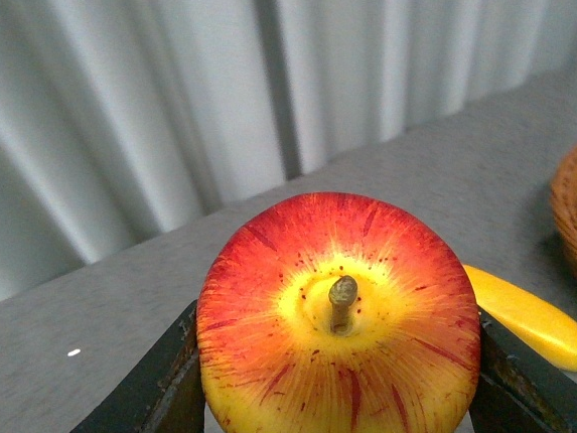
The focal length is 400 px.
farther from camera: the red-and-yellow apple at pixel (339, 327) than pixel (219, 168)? No.
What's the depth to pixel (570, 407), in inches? 2.5
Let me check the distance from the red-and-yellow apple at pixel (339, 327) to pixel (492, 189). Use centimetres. 38.8
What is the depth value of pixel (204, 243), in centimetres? 41.5
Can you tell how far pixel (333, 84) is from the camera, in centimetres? 45.4
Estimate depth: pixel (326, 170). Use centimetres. 47.9
